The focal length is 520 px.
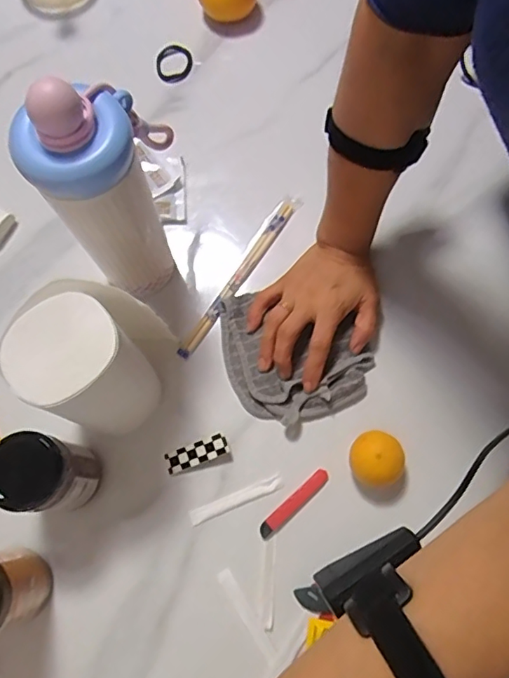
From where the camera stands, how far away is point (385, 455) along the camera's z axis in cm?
44.6

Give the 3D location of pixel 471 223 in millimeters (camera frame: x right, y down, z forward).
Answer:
(232, -123, 558)

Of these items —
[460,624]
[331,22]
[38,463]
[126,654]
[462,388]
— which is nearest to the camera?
[460,624]

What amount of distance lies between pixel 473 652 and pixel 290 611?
236mm

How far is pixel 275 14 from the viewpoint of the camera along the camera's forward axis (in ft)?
2.13

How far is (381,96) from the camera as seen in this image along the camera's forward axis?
1.194 ft

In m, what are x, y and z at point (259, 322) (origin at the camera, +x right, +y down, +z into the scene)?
(0.005, -0.016, 0.516)

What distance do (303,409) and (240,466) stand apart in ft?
0.26

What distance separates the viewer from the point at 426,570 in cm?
27.2

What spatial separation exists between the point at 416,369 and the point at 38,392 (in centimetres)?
34.3

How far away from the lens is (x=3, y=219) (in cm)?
55.1

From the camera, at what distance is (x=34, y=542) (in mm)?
472

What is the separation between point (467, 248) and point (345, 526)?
1.025 ft

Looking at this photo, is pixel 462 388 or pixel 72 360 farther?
pixel 462 388

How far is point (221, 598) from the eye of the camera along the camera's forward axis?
452mm

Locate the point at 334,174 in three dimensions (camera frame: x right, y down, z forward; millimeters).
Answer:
(69, -141, 453)

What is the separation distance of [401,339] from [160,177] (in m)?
0.31

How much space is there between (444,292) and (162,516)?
35.5cm

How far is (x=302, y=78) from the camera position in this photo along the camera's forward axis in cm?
62.4

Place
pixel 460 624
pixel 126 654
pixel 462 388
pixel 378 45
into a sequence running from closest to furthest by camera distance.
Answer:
pixel 460 624 → pixel 378 45 → pixel 126 654 → pixel 462 388

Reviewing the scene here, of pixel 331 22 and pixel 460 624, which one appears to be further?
pixel 331 22

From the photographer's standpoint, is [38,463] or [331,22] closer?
[38,463]

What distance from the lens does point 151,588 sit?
45.7 cm
